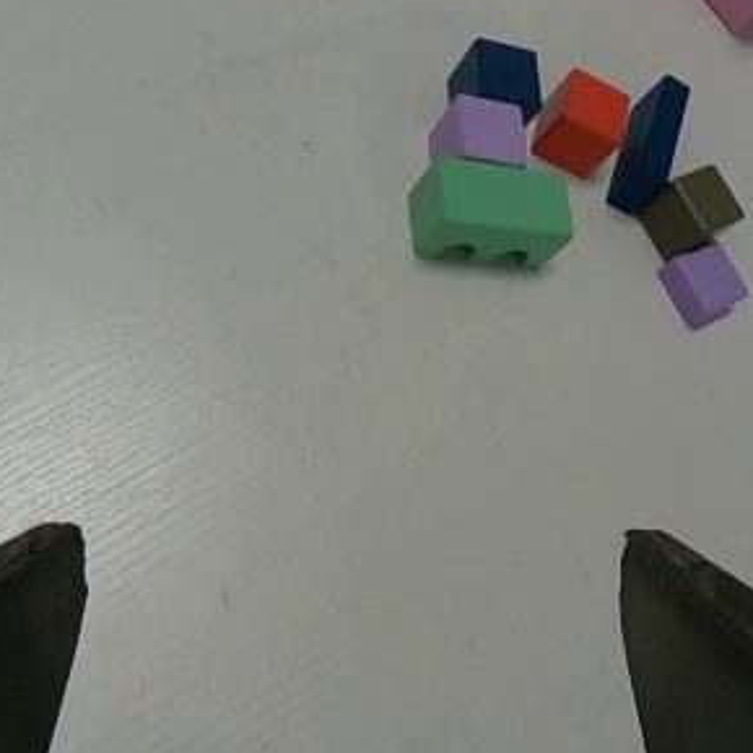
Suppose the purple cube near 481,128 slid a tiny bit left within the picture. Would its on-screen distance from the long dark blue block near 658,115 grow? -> yes
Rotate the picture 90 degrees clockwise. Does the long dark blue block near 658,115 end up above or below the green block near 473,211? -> below
